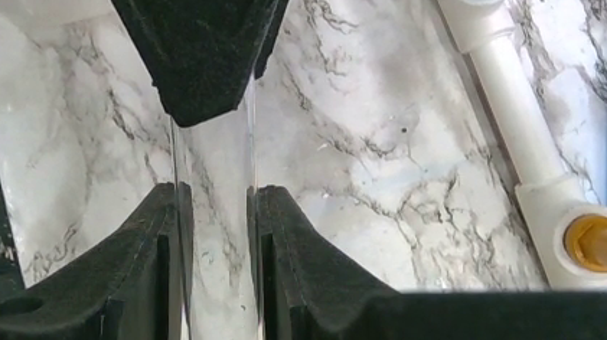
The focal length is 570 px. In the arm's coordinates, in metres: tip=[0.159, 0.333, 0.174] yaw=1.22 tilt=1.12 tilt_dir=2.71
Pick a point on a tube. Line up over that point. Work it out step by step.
Tube: at (212, 294)
Going straight down, the gripper lands at: (224, 198)
Offset right in the image: about -0.005 m
Offset up in the image: about -0.023 m
Image right, in the arm's axes = (cos(yaw), sin(yaw)) = (cos(1.22), sin(1.22)) = (0.344, 0.939)
Image up, in the arm's axes = (-sin(yaw), cos(yaw)) = (-0.939, 0.344)
Move = offset right * image right + offset up * image up = -0.005 * (0.344, 0.939) + (-0.023) * (-0.939, 0.344) = (0.020, -0.013) m
Target = tip + move = (0.159, 0.333) + (0.020, -0.013) = (0.179, 0.320) m
Distance to move = sqrt(0.020^2 + (-0.013)^2) = 0.024 m
Lined up before moving (within 0.02 m)? 0.024 >= 0.02, so no
